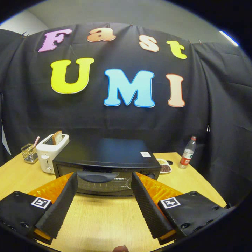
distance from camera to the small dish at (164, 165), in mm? 571 mm.
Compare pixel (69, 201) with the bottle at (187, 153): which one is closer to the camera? Pixel (69, 201).
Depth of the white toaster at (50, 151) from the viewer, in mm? 376 mm.
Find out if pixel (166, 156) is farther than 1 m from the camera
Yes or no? No.
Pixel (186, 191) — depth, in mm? 384 mm.
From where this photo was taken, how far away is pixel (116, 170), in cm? 29.6 cm.
